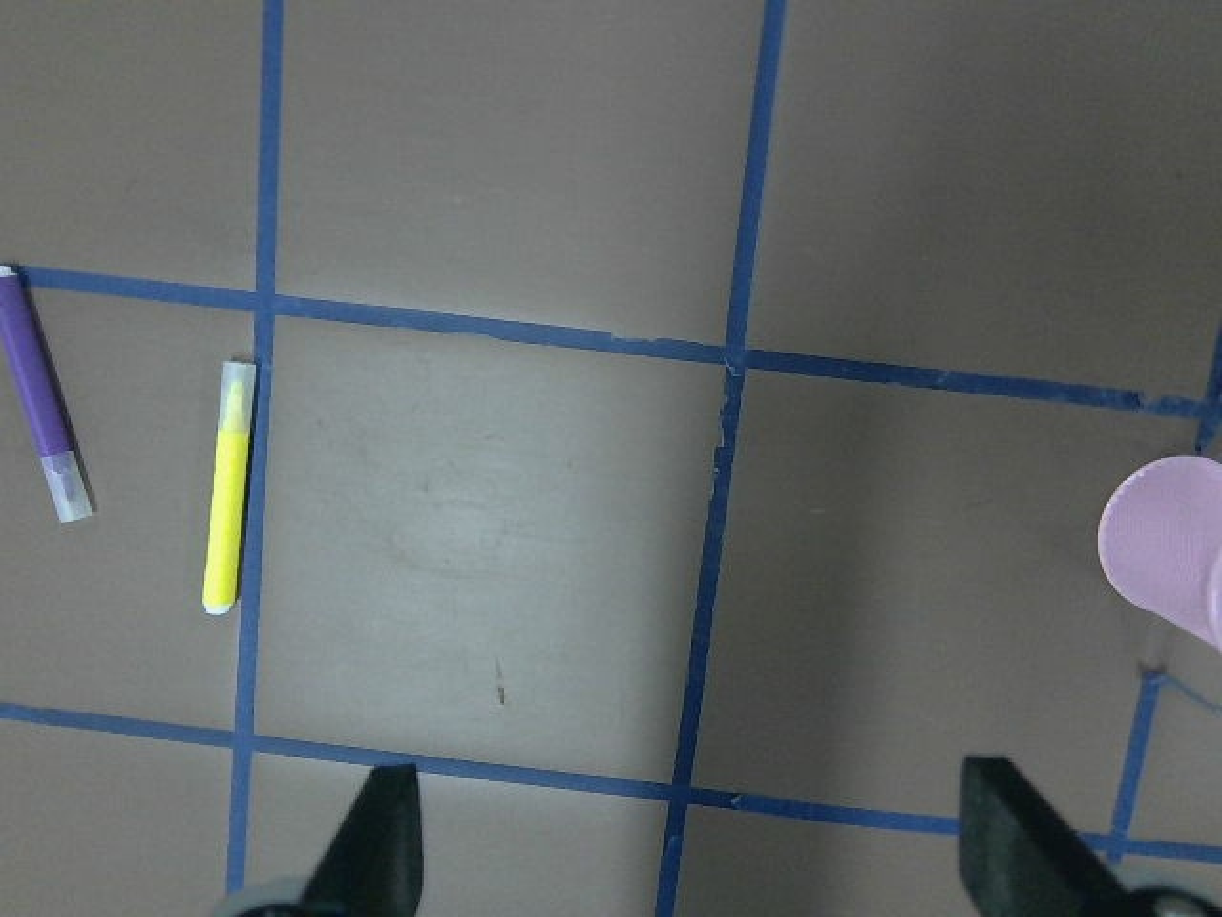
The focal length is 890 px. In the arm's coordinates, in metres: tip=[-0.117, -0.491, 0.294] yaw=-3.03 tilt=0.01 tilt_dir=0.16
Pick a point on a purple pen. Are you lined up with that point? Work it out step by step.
Purple pen: at (27, 362)
Spot straight below the gripper: (653, 505)
Gap right in the picture ≈ -0.317 m
Gap up in the picture ≈ 0.081 m
Picture right, in the arm's axes = (cos(yaw), sin(yaw)) = (cos(-3.03), sin(-3.03)) = (-0.994, -0.111)
Picture up, in the arm's axes = (-sin(yaw), cos(yaw)) = (0.111, -0.994)
Move = gap right × picture right + gap up × picture up = -0.317 × (-0.994, -0.111) + 0.081 × (0.111, -0.994) = (0.324, -0.045) m
Goal = tip + move = (-0.117, -0.491) + (0.324, -0.045) = (0.207, -0.536) m
Distance to move = √(0.324² + (-0.045)²) = 0.327 m
Lined up (within 0.02 m)? 0.327 ≥ 0.02, so no
